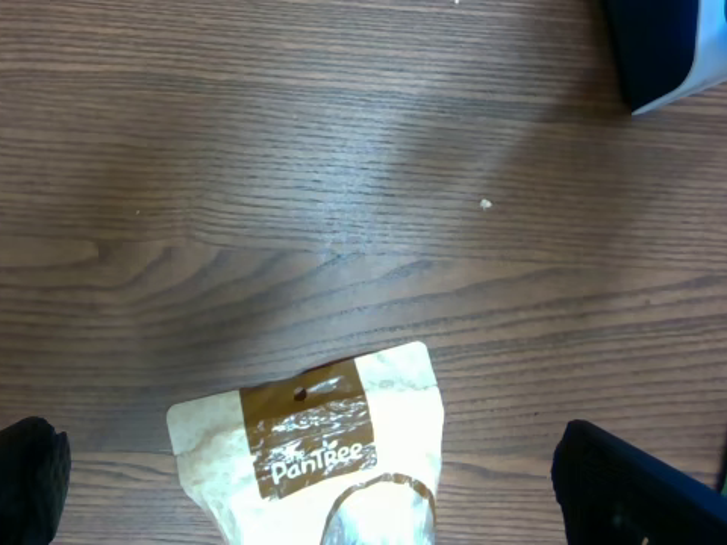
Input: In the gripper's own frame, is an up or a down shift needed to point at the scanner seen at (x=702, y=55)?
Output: Up.
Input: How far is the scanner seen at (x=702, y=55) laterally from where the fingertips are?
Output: Right: 182mm.
